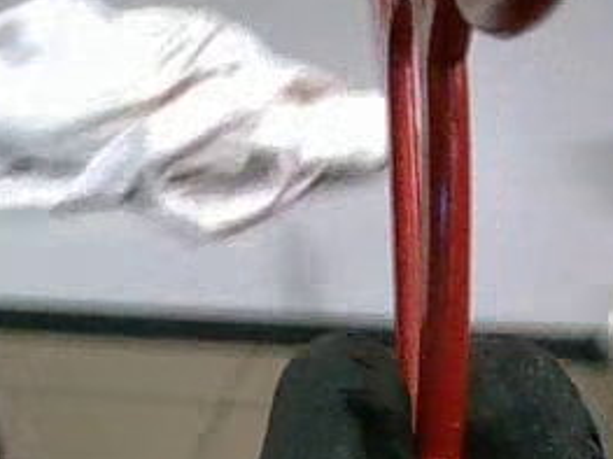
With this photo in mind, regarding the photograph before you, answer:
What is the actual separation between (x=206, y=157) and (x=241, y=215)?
0.043m

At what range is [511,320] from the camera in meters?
0.335

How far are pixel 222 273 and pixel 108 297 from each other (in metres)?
0.046

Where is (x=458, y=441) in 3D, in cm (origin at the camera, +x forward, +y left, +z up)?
(7.3, -1.2, -1.7)

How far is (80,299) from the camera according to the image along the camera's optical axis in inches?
14.72

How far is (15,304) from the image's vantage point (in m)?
0.379

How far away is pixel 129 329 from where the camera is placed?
370 mm

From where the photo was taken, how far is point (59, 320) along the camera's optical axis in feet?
1.230

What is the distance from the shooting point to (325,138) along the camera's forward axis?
0.452 m

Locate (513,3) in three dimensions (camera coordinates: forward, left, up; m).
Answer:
(0.062, -0.013, 0.014)

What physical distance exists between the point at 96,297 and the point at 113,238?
0.050m

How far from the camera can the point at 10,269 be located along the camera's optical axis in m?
0.402

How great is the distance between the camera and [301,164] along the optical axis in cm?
44.5

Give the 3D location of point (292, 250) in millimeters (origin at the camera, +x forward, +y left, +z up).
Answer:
(397, 6, -10)

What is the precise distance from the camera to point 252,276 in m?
0.380
